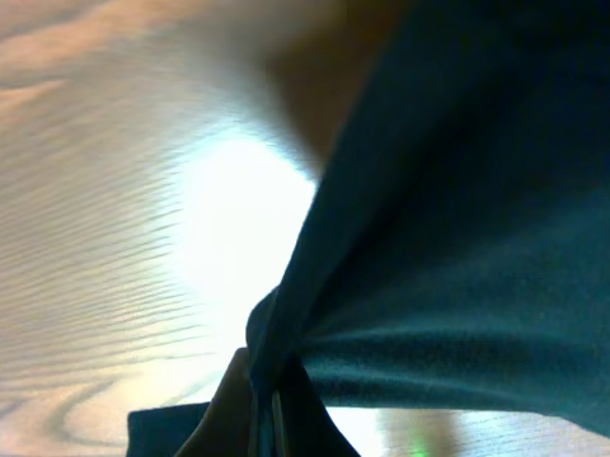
How far away does the dark cloth at (494, 229) sit from the point where this was shot in metres?
=> Around 0.202 m.
Figure out whether the spot at (127, 202) or the spot at (496, 52) is nearer the camera.
=> Pretty sure it's the spot at (496, 52).
How far into the scene is the spot at (521, 131), counting from the camera in metres?
=> About 0.187 m.
